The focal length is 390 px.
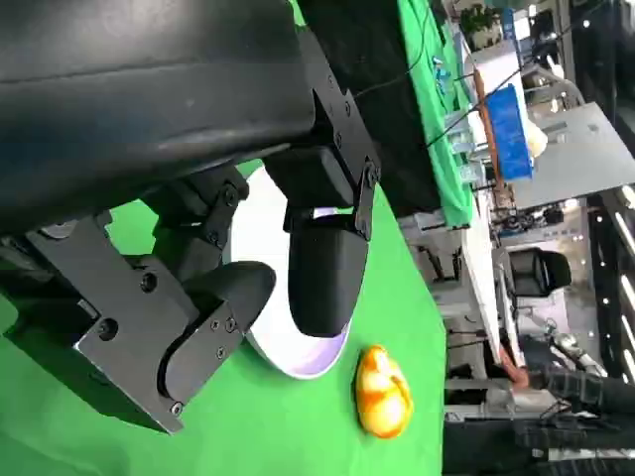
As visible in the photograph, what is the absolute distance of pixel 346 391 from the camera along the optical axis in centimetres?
44.1

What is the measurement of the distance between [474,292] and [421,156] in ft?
1.669

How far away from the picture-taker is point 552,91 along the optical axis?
12.690 feet

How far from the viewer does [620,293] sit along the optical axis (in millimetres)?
3658

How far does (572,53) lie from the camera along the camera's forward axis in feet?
12.944

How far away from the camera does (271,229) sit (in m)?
0.369

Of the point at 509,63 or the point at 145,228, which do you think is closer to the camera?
the point at 145,228

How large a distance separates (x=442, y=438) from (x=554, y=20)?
4.450 metres

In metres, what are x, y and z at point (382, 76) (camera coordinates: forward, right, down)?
(0.865, 0.132, -0.363)

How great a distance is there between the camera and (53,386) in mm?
182

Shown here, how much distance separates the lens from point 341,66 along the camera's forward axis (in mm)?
869

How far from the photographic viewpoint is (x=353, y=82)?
885 mm

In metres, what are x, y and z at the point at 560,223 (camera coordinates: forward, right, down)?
(3.832, 2.344, -0.158)

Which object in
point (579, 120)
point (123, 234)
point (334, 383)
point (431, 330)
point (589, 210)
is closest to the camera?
point (123, 234)

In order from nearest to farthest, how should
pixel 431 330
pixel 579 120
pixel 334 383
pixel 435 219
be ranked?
pixel 334 383
pixel 431 330
pixel 435 219
pixel 579 120

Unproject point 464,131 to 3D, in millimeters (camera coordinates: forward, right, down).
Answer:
(940, 342, -262)

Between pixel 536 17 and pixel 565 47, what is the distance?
0.439 meters

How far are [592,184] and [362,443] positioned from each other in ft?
3.845

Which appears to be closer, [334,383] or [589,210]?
[334,383]

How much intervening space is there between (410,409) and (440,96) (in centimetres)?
73.3

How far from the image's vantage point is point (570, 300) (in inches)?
149.96

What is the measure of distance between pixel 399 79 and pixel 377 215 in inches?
14.75
